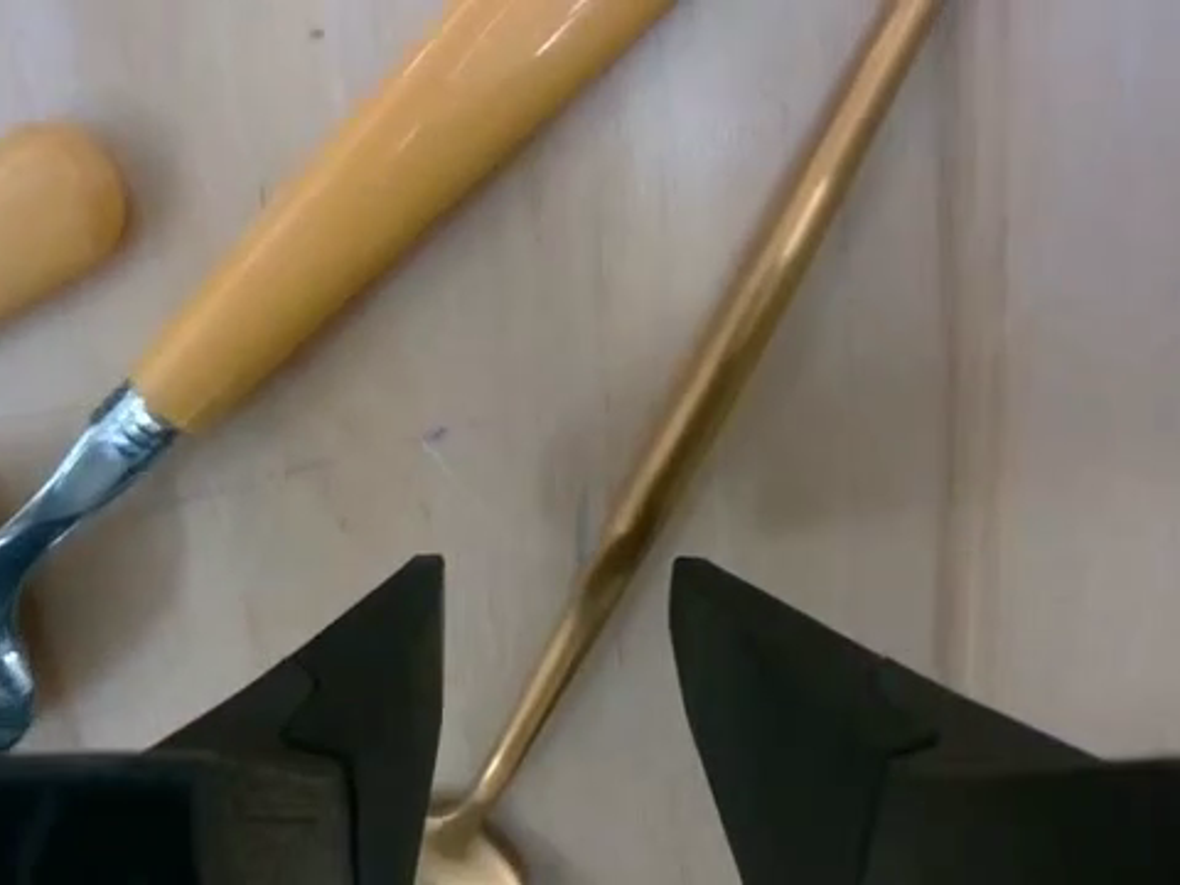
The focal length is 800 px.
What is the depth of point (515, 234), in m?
0.107
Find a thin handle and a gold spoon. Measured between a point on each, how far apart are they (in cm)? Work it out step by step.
Thin handle: at (512, 52), depth ≈ 9.5 cm
Gold spoon: at (807, 207), depth ≈ 10.3 cm
Gap in the image plane ≈ 4.2 cm
Depth gap = 10.3 − 9.5 = 0.8 cm
Total distance = √(gap in the image plane² + depth gap²) = √(4.2² + 0.8²) = 4.3 cm
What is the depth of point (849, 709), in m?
0.065
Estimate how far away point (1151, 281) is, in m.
0.105
